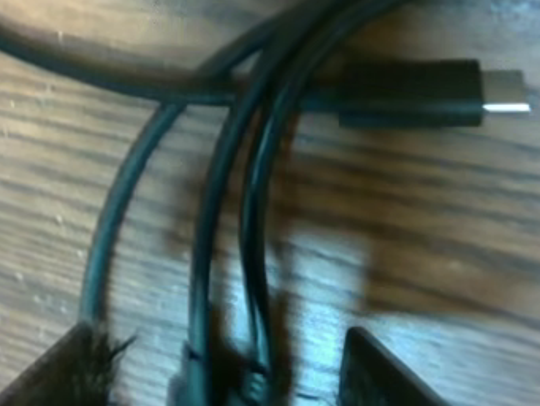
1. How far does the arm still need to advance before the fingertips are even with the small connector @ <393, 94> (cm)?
1.2 centimeters
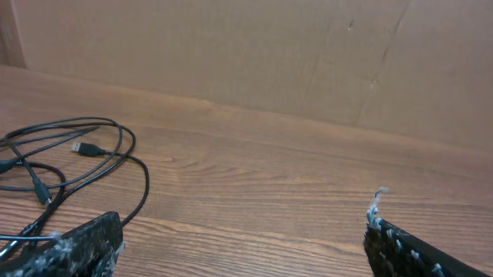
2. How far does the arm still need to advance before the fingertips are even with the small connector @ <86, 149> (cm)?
24.7 centimeters
